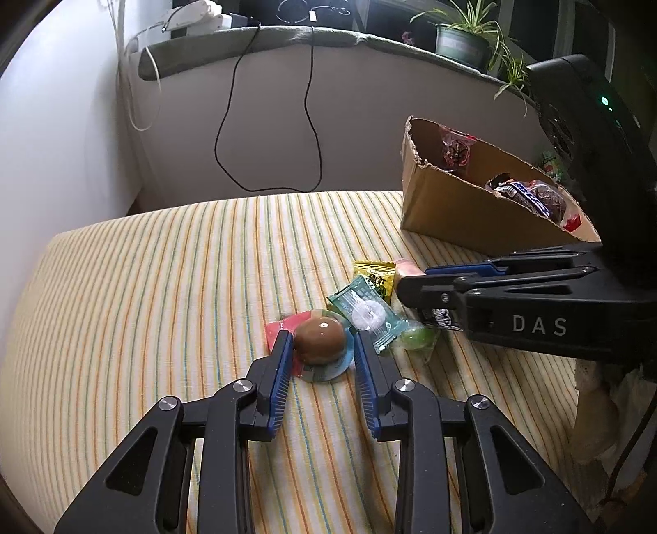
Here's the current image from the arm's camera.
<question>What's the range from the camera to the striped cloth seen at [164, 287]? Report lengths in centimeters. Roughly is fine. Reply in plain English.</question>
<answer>Measured from the camera, the striped cloth seen at [164, 287] is 14 cm away.</answer>
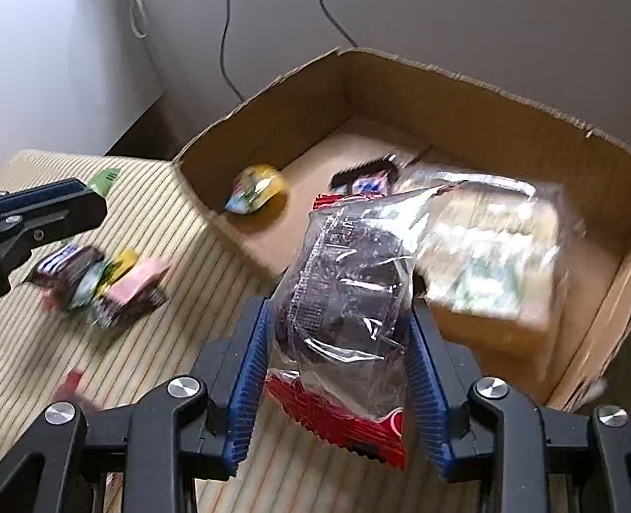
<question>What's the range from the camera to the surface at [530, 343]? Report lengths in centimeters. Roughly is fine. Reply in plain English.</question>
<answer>Measured from the camera, the surface at [530, 343] is 16 cm away.</answer>
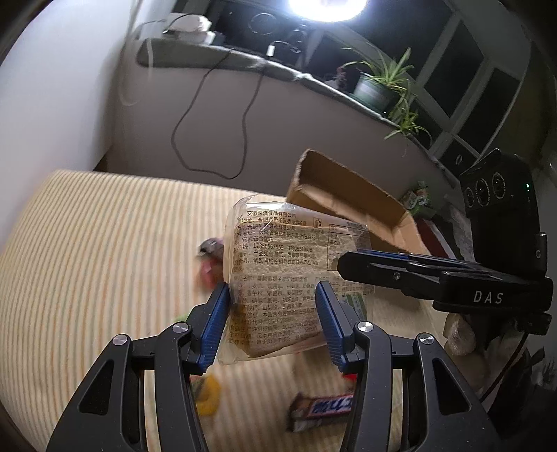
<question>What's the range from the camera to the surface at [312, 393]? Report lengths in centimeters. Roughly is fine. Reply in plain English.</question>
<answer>Measured from the camera, the surface at [312, 393] is 16 cm away.</answer>
